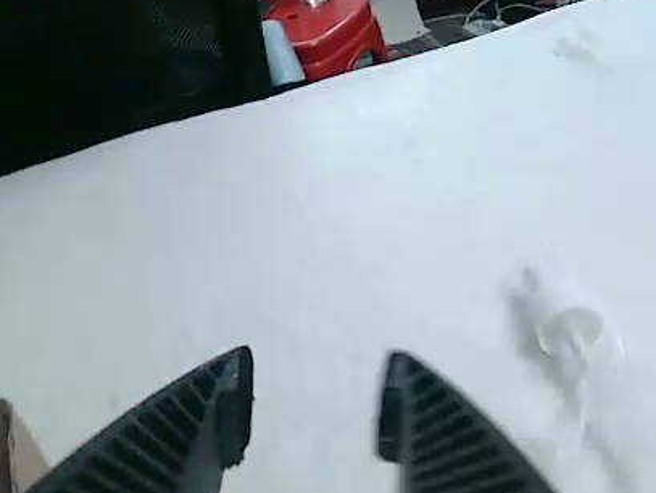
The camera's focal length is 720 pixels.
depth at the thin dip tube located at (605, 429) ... 10.2 inches
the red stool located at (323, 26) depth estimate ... 50.0 inches
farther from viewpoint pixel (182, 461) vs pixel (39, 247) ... pixel (39, 247)
